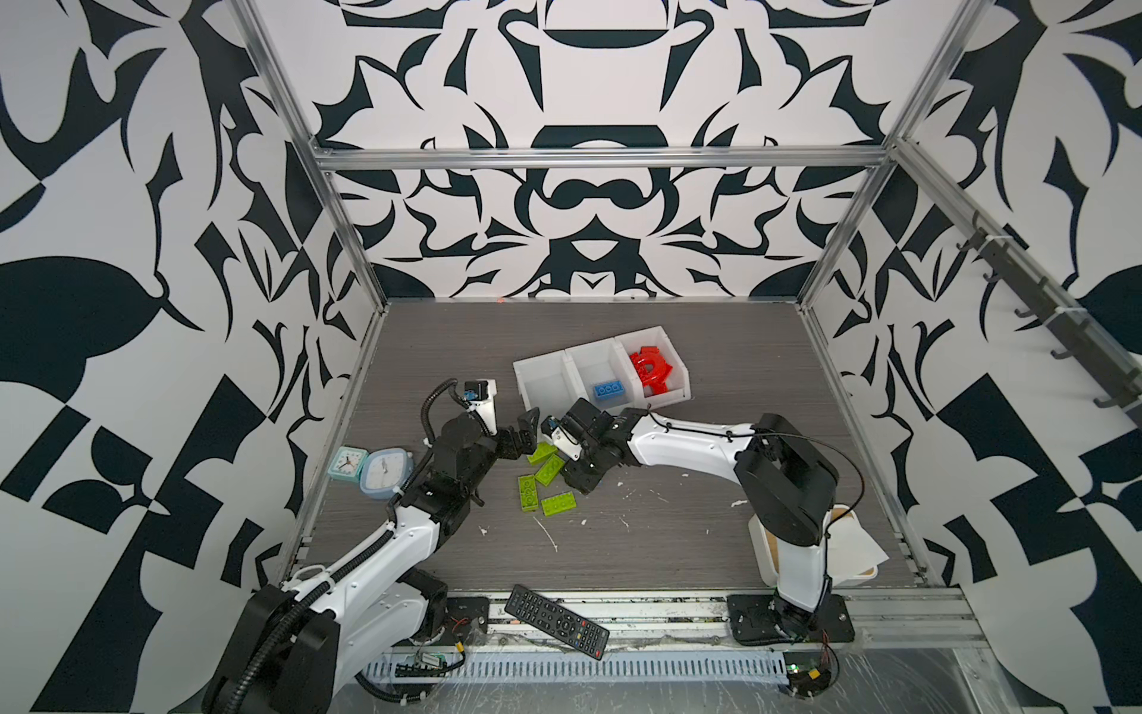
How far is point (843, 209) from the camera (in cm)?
107.7
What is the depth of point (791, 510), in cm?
48.7
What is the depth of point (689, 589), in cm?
79.1
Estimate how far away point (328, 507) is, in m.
0.893
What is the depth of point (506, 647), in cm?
72.9
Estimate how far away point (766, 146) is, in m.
0.957
